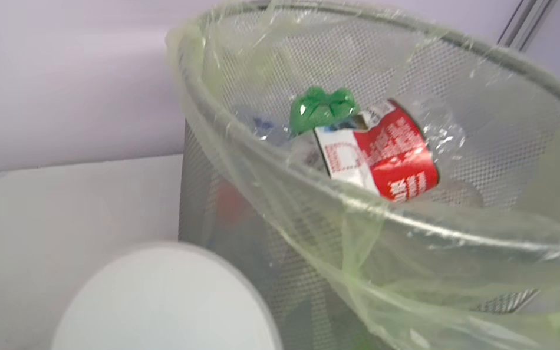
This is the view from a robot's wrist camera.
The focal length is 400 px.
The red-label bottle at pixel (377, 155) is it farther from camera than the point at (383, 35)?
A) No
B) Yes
A
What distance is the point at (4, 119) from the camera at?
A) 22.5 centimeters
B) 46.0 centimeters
B
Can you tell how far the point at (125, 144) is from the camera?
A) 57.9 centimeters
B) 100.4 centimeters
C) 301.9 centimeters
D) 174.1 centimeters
A
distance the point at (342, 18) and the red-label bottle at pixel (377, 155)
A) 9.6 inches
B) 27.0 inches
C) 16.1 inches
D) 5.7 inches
D
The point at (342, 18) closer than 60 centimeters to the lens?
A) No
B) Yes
B
